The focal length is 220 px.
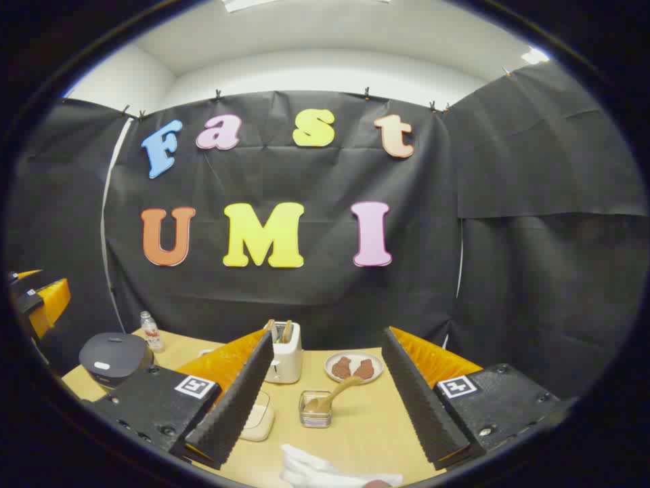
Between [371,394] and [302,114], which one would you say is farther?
[302,114]

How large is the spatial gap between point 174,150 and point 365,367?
1392 millimetres

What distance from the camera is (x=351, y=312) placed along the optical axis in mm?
902

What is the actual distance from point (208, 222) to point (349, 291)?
2.335ft

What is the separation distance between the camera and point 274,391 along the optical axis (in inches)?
19.42

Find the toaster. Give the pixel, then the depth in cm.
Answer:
(284, 359), 52.4 cm

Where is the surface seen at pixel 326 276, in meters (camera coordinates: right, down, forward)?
(0.004, 0.155, 0.900)

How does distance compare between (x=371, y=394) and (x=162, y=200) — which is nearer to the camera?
(x=371, y=394)

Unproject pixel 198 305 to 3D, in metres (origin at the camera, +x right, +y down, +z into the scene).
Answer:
(-0.580, 0.316, 0.845)

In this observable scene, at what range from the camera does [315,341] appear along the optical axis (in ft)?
2.93

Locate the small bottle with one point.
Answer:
(150, 331)

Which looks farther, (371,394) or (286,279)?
(286,279)

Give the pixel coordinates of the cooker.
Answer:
[114, 356]

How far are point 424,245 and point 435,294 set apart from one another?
0.27 meters

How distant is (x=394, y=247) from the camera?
917 mm

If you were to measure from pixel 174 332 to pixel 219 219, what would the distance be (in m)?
0.69

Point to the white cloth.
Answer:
(322, 468)

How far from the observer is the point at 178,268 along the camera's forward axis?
83.6 centimetres

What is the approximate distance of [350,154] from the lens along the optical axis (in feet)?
3.04

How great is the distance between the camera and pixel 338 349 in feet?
2.95

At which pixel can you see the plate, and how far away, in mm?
(353,366), 645 mm

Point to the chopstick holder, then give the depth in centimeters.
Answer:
(315, 409), 35.0 centimeters

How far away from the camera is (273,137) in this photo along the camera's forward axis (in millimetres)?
899
